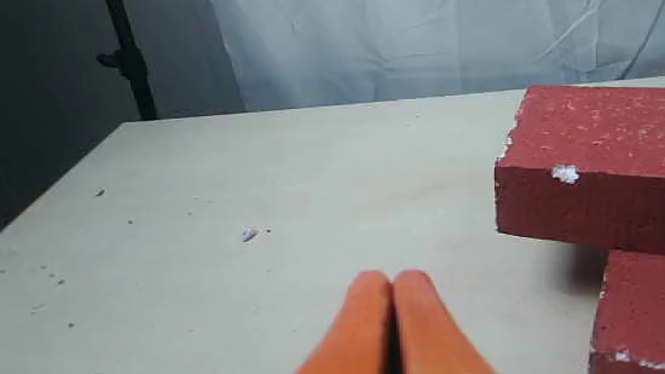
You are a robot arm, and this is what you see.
Only counting the approach direction, the askew brick @ column 661, row 171 is forward of the fingertip plane by 17.7 cm.
The left/right displacement of the askew brick @ column 661, row 171 relative to the tool tip is 13.6 cm right.
